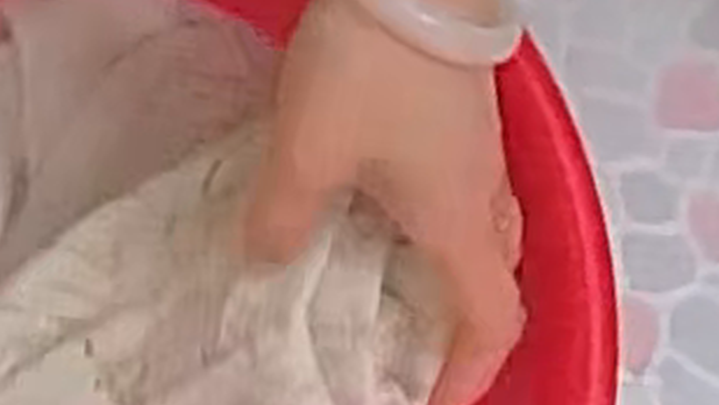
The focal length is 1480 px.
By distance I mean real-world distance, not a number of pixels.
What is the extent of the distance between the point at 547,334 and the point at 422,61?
4.30 inches

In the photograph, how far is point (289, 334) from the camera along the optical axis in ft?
1.516

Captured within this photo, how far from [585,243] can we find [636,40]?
0.640 feet

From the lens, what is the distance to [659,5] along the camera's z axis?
25.54 inches

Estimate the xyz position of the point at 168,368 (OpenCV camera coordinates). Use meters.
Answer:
(-0.063, 0.055, 0.486)

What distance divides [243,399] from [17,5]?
18.3 cm

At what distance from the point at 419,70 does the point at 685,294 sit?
9.68 inches

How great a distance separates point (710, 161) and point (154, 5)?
241mm

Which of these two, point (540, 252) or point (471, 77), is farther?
point (540, 252)

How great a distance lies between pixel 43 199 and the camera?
53.2cm

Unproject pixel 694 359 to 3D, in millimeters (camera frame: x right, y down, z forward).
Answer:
(134, 63, 610)

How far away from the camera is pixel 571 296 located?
472 mm

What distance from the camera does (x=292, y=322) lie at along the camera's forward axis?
18.16 inches

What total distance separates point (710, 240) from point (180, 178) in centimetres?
24.1

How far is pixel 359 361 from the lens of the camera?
1.530 ft

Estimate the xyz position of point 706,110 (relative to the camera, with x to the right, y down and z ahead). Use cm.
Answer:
(14.5, -3.8, 64.1)

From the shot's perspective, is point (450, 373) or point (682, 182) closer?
point (450, 373)

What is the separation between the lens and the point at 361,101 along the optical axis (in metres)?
0.405

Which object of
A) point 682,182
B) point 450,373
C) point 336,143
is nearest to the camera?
point 336,143

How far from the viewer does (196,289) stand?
0.486 m

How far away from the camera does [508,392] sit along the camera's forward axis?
47.9 cm

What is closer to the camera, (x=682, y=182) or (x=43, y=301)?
(x=43, y=301)

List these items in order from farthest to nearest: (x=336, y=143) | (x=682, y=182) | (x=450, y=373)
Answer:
1. (x=682, y=182)
2. (x=450, y=373)
3. (x=336, y=143)
